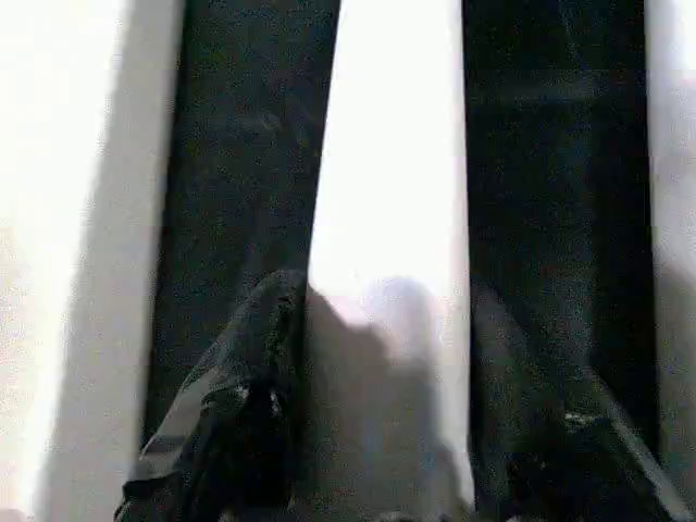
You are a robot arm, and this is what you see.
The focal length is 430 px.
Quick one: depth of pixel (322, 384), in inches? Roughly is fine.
approximately 4 in
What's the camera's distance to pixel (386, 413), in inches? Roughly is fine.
approximately 4 in
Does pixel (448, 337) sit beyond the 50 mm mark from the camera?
yes
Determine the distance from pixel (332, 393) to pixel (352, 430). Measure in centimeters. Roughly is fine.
approximately 1 cm
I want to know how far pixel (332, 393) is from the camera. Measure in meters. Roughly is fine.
approximately 0.10 m
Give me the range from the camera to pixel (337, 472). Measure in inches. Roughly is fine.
approximately 4 in
